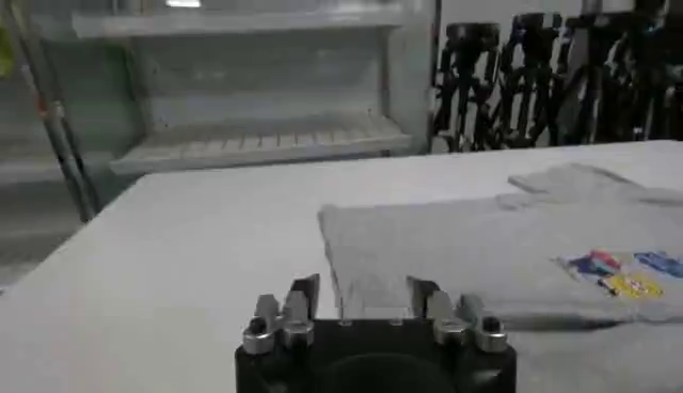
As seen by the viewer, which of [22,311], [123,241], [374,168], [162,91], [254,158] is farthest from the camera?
[162,91]

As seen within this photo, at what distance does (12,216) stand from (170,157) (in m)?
0.84

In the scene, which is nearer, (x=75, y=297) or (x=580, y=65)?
(x=75, y=297)

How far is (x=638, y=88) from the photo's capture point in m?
1.38

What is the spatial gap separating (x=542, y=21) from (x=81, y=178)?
1.53 metres

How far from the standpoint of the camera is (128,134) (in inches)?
47.66

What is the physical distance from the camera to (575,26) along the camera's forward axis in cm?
136.9

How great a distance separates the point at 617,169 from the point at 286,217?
2.123 ft

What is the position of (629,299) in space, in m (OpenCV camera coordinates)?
(0.290, 0.099, 0.354)

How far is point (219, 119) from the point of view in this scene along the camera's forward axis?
4.532ft

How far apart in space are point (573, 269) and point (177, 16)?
103.3 cm

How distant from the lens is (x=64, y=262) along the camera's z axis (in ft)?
1.50

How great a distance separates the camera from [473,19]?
1.59 meters

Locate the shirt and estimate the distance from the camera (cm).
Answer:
[480,231], 48.8 cm

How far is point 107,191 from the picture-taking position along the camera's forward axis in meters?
1.02

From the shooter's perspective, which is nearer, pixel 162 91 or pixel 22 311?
pixel 22 311

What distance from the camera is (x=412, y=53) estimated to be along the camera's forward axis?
1.07 metres

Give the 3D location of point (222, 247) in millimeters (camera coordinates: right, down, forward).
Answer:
(-165, 63, 484)
